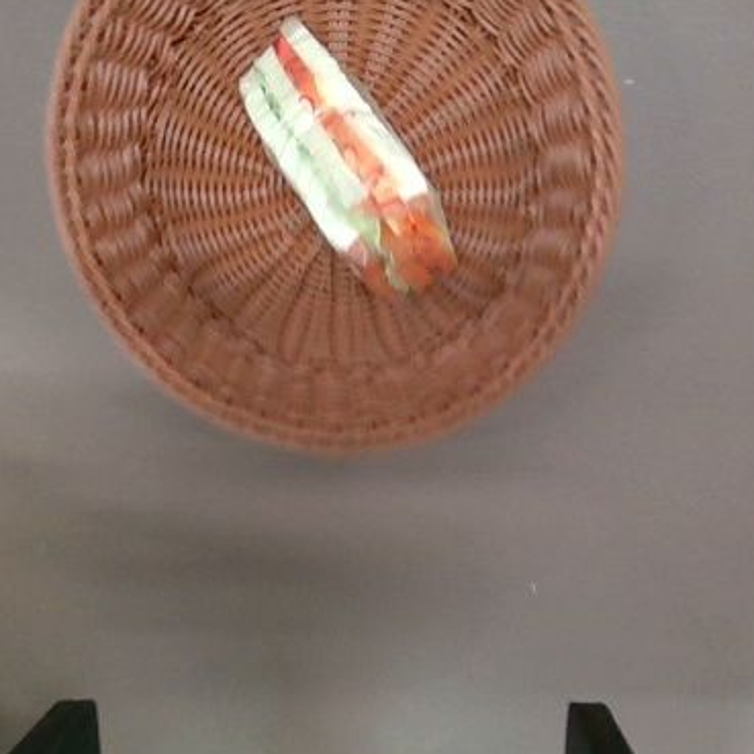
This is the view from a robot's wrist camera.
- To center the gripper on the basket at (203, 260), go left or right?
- Left
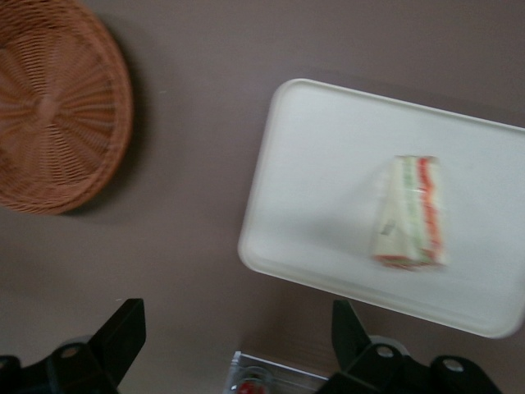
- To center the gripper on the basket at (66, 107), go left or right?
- Left
